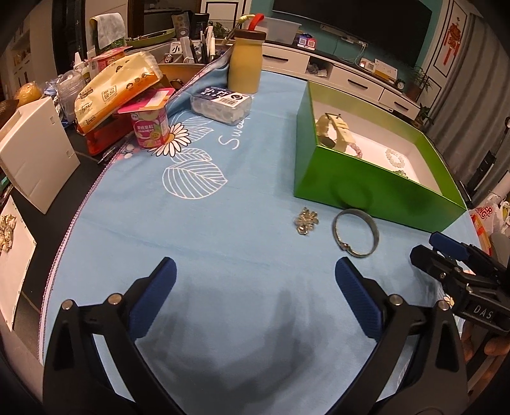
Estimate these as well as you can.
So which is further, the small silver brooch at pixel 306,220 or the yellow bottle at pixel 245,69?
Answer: The yellow bottle
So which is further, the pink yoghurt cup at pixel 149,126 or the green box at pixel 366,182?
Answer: The pink yoghurt cup
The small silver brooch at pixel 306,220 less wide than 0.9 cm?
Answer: No
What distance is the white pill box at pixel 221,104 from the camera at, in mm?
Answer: Approximately 262 mm
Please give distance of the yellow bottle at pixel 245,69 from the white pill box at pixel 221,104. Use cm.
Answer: Approximately 13.5 cm
